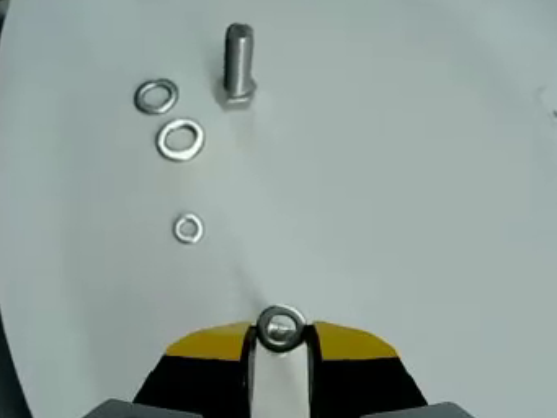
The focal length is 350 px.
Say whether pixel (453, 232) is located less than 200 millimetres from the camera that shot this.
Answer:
no
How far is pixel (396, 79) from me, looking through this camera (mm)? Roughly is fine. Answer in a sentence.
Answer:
From the lens, pixel (396, 79) is about 293 millimetres away.
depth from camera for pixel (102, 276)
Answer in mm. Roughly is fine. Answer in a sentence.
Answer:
The picture puts pixel (102, 276) at a depth of 198 millimetres.
